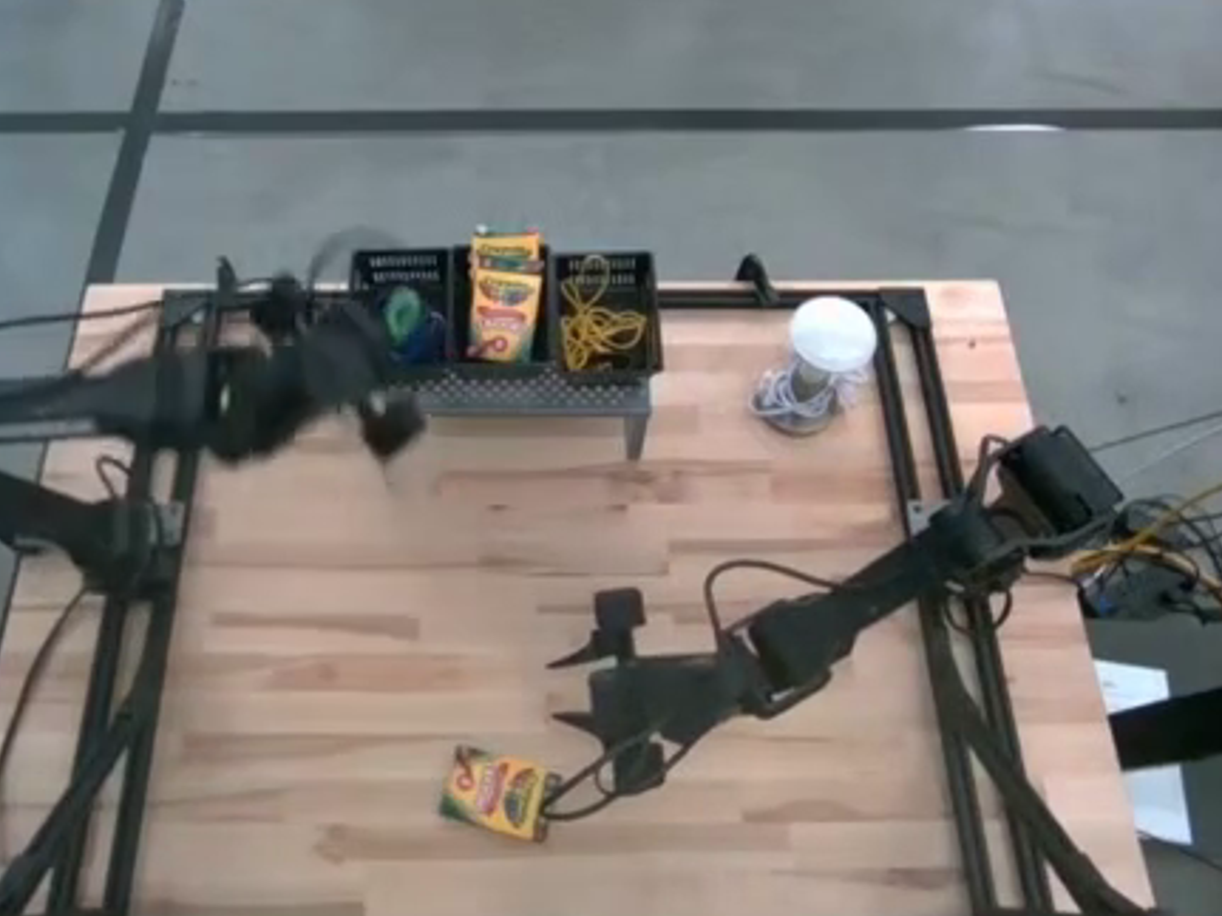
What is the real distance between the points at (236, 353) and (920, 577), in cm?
55.3
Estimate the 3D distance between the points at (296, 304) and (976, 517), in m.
0.571
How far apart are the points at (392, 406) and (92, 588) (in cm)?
40.7
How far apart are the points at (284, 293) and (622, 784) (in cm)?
53.3
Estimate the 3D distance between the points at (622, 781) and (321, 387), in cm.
45.2
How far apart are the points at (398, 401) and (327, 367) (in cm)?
13.2
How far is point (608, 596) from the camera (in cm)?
84.5
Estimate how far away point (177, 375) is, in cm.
67.7
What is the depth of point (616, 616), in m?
0.843
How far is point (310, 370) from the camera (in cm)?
66.7
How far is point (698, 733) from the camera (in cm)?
71.5
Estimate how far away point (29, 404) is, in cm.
66.4
